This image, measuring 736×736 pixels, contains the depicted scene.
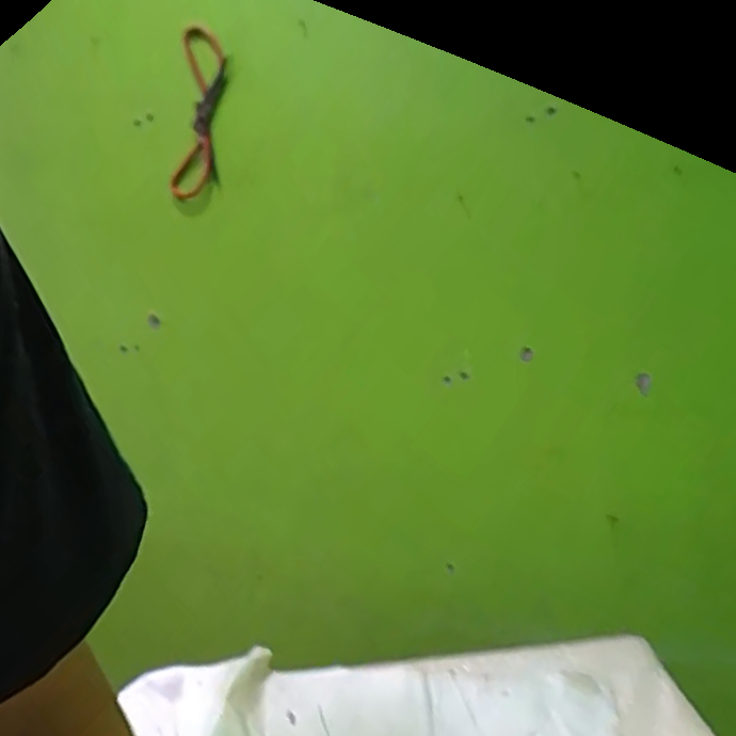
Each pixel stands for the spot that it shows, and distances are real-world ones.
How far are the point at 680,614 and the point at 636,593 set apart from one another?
0.083 m

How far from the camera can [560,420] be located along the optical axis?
0.851m

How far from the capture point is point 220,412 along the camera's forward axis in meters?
1.153

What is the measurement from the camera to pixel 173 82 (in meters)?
0.930

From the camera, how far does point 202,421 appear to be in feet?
3.837

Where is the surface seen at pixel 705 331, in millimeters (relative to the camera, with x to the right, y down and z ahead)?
(268, -29, 565)

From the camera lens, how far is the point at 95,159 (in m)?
1.025

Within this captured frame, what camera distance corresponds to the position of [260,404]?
3.679 feet

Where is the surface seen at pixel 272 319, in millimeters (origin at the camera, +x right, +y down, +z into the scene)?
(-136, -69, 1017)

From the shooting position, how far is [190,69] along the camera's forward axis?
914 millimetres

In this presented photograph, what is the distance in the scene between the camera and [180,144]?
959 millimetres

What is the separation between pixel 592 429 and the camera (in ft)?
2.784

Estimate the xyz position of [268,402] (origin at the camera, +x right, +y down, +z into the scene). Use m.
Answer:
(-0.156, 0.054, 1.112)

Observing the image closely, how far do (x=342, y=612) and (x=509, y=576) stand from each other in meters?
0.313

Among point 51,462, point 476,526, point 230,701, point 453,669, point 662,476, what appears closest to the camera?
point 51,462

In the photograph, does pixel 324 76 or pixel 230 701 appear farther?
pixel 324 76

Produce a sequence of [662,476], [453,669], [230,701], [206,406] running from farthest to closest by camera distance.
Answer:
[206,406] → [662,476] → [453,669] → [230,701]

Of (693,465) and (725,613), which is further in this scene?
(725,613)

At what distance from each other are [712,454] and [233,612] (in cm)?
84.0

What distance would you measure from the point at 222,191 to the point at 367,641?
76.6 centimetres

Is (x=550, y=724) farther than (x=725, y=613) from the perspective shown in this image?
No

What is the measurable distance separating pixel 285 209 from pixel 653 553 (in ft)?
2.295

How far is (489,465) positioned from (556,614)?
0.286 meters
